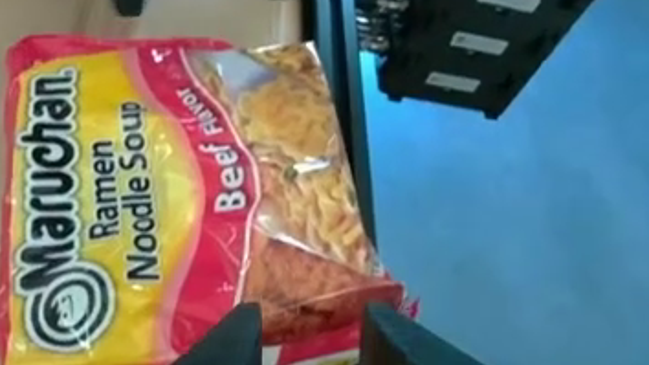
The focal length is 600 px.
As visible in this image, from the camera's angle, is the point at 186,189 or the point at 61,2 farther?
the point at 61,2

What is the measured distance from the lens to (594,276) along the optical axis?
1.38 metres

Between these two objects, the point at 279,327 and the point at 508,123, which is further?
the point at 508,123

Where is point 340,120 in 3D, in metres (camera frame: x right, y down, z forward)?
(0.005, -0.025, 0.247)

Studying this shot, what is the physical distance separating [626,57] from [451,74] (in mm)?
1681

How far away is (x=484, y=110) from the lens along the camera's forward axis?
0.55 meters

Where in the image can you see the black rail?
(351, 123)

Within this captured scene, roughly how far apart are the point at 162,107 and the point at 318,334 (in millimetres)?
90

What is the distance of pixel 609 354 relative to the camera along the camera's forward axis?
1.26m

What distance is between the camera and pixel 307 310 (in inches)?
6.69

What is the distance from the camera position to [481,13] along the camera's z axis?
474 mm

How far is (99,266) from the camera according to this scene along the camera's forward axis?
6.18 inches

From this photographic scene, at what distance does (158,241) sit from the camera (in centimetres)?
16.6

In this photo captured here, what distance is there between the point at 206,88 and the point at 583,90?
177.3 centimetres

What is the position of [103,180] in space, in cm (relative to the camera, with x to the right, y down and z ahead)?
(-6.7, -0.1, 17.3)

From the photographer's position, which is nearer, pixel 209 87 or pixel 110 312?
pixel 110 312

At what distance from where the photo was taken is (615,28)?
2054 mm

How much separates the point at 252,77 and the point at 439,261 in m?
1.11
